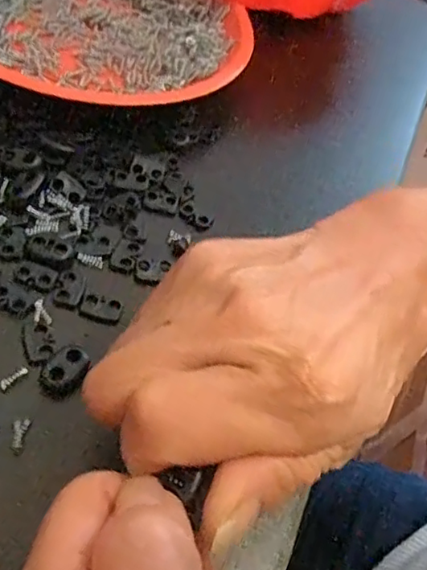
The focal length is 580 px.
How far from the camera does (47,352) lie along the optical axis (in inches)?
9.39

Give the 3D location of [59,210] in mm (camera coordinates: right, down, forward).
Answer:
(-75, -36, 281)

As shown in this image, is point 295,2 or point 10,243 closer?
point 10,243

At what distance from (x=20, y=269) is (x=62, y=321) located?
0.033 metres

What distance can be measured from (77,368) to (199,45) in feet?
0.763

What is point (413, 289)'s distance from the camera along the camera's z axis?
197 millimetres

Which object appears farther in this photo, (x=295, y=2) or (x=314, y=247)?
(x=295, y=2)

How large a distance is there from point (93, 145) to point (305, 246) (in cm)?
15.2

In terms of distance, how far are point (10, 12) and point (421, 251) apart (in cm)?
30.3

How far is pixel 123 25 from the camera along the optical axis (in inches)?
15.01

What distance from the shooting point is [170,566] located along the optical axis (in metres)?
0.124

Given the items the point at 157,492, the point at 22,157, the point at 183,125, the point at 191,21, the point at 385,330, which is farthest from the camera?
the point at 191,21

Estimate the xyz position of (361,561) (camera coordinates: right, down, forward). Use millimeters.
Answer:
(106, 199, 427)

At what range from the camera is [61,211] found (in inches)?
11.08

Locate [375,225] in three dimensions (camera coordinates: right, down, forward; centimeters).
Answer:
(5.9, -2.2, 21.4)

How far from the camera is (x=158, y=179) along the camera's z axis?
307 millimetres

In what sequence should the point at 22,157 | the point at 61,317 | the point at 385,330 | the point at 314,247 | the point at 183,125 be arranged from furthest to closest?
the point at 183,125 > the point at 22,157 > the point at 61,317 > the point at 314,247 > the point at 385,330

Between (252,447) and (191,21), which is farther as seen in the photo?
(191,21)

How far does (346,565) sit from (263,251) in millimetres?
323

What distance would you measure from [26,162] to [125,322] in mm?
100

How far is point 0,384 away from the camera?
0.743ft

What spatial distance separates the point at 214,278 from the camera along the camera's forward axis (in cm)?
18.1

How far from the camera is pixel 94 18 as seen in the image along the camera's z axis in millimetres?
384
